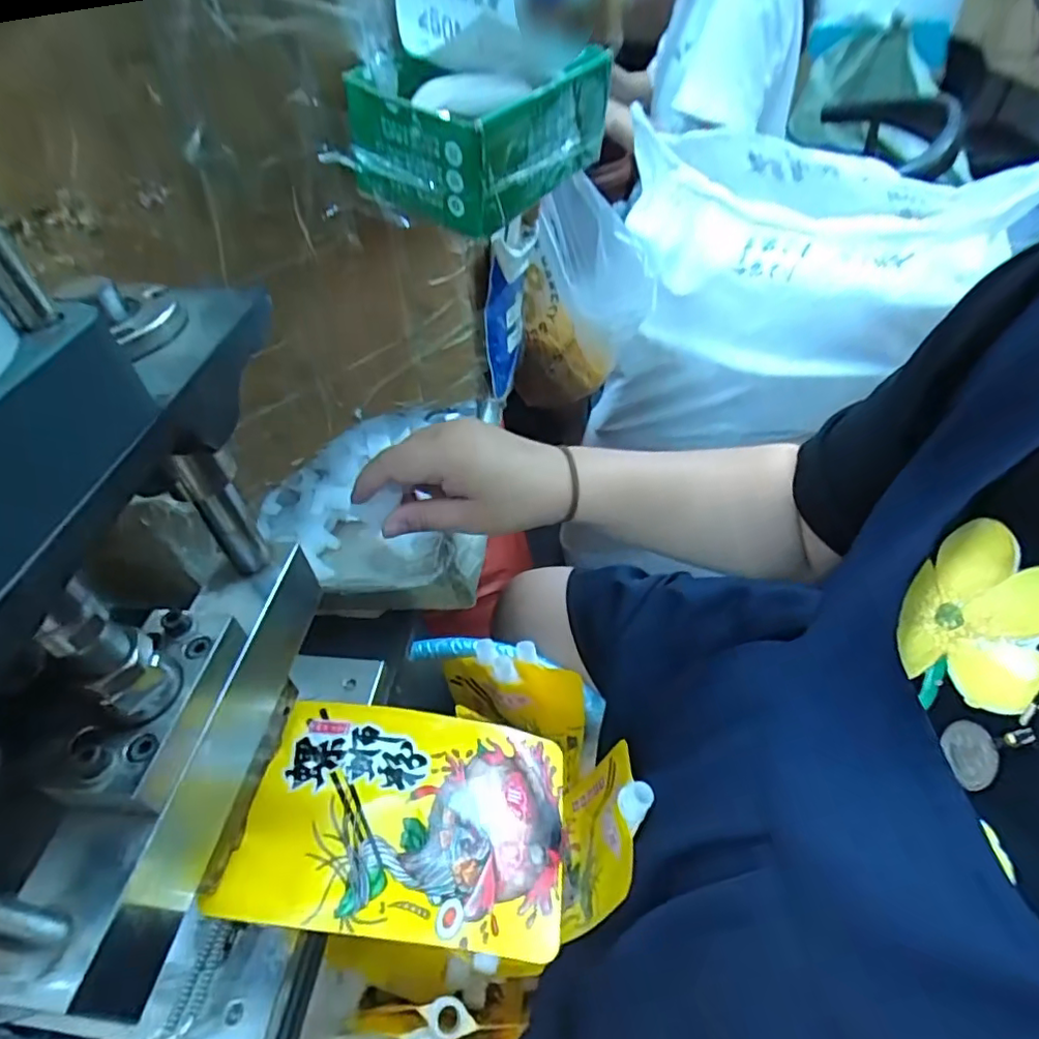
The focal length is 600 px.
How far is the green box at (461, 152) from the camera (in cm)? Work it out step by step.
Edges: (350, 138), (603, 138)
Actual size ≈ 15.5 cm
Size in pixels = 603 - 350 = 253 px
Distance from the camera = focal length × actual size / size in pixels = 600 × 15.5 / 253 = 36.8 cm
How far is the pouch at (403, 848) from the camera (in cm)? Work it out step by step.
Edges: (200, 902), (558, 952)
Actual size ≈ 19.7 cm
Size in pixels = √((558 - 200)² + (952 - 902)²) = 361 px
Distance from the camera = focal length × actual size / size in pixels = 600 × 19.7 / 361 = 32.7 cm
